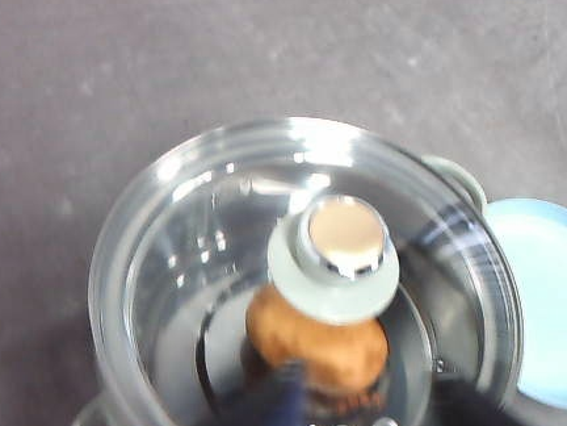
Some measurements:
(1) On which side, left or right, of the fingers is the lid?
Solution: left
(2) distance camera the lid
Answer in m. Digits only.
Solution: 0.369
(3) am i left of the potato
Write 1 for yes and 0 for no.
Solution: 0
